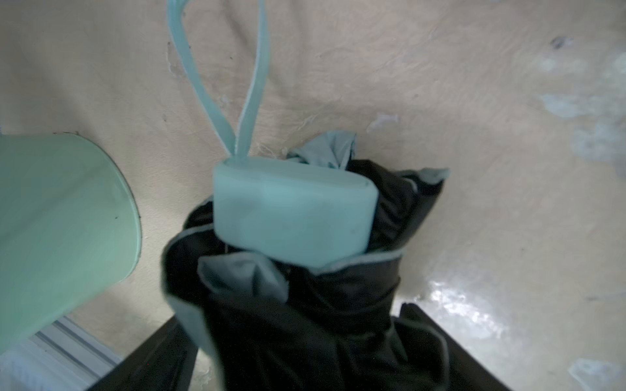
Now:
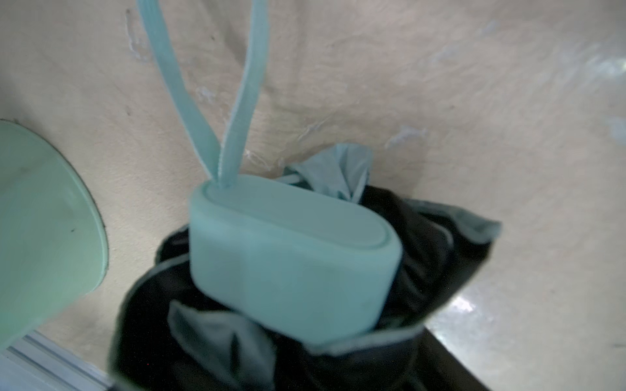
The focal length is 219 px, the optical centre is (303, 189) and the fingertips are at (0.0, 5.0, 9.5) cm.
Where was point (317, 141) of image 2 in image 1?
[313, 131]
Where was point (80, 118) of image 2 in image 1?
[127, 127]
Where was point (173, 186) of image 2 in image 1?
[198, 177]
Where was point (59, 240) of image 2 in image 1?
[105, 226]
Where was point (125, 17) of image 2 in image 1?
[166, 48]
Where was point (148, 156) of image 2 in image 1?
[179, 154]
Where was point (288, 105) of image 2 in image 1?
[289, 104]
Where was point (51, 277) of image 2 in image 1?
[98, 257]
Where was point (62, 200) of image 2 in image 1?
[108, 192]
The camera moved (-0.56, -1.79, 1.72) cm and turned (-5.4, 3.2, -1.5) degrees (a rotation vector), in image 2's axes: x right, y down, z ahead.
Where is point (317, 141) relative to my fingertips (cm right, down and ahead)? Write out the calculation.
In image 1: (313, 131)
Lens distortion: small
With the camera's turn undone = (313, 131) rotated by (5.4, -3.2, 1.5) degrees = (303, 108)
Parallax in y = 108 - 141 = -33 px
Pixels from centre = 108 - 189 = -81 px
Depth = (focal length * move down - pixels from centre * move ahead) / parallax = (219 * (-1.79) - (-81) * 1.72) / (-33) = (-392.01 - (-139.32)) / (-33) = -252.69 / (-33) = 7.7 cm
Right of the camera = (x - centre x) * depth / focal length = (317 - 303) * 7.7 / 219 = 0.5 cm
Down from the camera = (y - centre y) * depth / focal length = (141 - 189) * 7.7 / 219 = -1.7 cm
Offset = (right, down, depth) - fingertips = (0.5, -1.7, 7.7) - (0.0, 5.0, 9.5) = (0.5, -6.7, -1.8) cm
If I closed now, would that point be between the fingertips? no
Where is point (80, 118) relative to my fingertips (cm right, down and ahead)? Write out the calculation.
In image 1: (127, 127)
Lens distortion: small
With the camera's turn undone = (127, 127) rotated by (5.4, -3.2, 1.5) degrees = (101, 95)
Parallax in y = 95 - 118 = -23 px
Pixels from centre = 95 - 189 = -94 px
Depth = (focal length * move down - pixels from centre * move ahead) / parallax = (219 * (-1.79) - (-94) * 1.72) / (-23) = (-392.01 - (-161.68)) / (-23) = -230.33 / (-23) = 10.0 cm
Right of the camera = (x - centre x) * depth / focal length = (80 - 303) * 10.0 / 219 = -10.2 cm
Down from the camera = (y - centre y) * depth / focal length = (118 - 189) * 10.0 / 219 = -3.2 cm
Offset = (right, down, depth) - fingertips = (-10.2, -3.2, 10.0) - (0.0, 5.0, 9.5) = (-10.2, -8.2, 0.5) cm
If I closed now, would that point be between the fingertips? no
